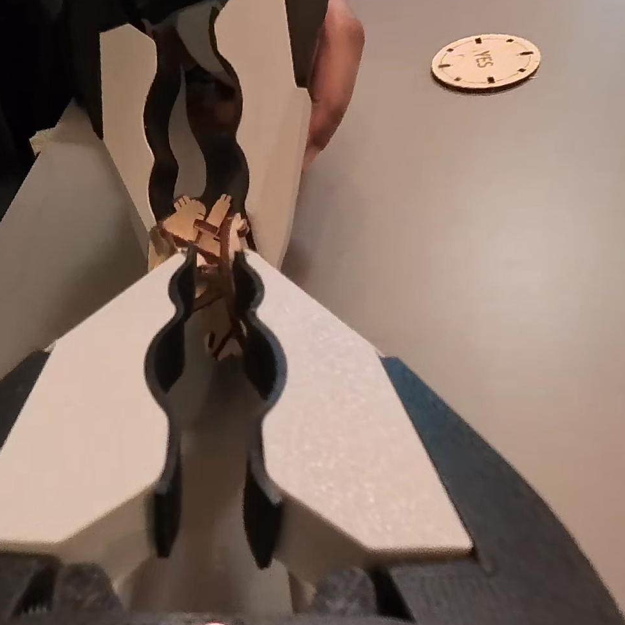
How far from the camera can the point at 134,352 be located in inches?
3.56

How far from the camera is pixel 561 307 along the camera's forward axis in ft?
0.679

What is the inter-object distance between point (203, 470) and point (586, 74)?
26.7cm

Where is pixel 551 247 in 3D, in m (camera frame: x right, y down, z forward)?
(0.090, -0.026, 0.224)

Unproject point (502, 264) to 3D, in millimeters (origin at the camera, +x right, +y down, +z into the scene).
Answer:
(71, -19, 222)

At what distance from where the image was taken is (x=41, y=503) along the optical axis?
63 mm

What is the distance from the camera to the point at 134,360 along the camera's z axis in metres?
0.088

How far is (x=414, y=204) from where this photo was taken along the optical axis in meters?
0.246

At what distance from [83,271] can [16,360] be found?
54 mm

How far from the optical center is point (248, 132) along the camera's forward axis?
168 mm

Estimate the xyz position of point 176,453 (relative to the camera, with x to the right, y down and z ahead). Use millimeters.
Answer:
(-21, 21, 74)

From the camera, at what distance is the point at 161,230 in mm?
163

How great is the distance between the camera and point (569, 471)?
0.567 feet

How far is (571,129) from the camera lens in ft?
0.865
